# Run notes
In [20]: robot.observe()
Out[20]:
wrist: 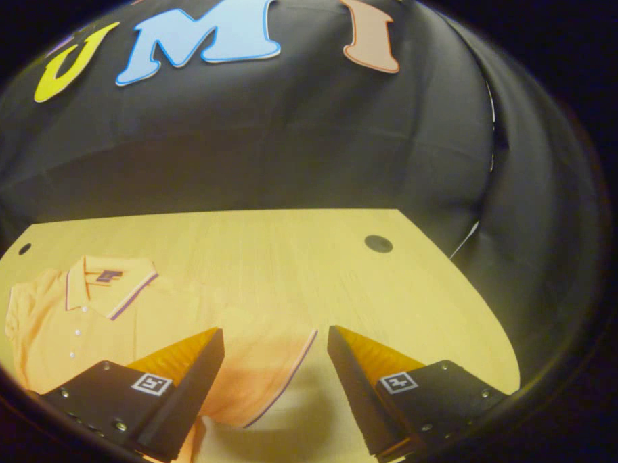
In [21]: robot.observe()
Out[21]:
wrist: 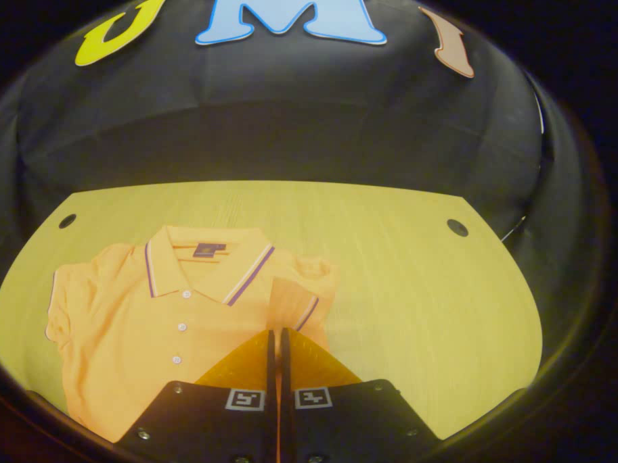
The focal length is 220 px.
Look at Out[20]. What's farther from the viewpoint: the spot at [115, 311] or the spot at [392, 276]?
the spot at [392, 276]
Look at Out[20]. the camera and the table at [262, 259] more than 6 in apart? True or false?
true
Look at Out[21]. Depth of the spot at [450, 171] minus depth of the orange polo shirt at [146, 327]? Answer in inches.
11.1 in
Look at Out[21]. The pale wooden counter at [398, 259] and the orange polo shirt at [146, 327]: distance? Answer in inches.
12.6 in
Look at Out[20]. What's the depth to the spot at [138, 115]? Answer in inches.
10.3 in
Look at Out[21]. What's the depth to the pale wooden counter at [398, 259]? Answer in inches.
11.1 in
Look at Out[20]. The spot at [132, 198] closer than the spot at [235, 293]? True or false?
false
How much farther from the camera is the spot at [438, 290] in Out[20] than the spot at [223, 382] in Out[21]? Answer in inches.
8.5 in
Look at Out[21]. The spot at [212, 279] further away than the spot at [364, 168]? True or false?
false
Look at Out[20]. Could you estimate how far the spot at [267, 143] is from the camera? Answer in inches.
14.5 in
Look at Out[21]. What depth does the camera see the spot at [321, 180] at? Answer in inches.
17.0 in
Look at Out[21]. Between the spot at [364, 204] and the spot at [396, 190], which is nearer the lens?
the spot at [364, 204]
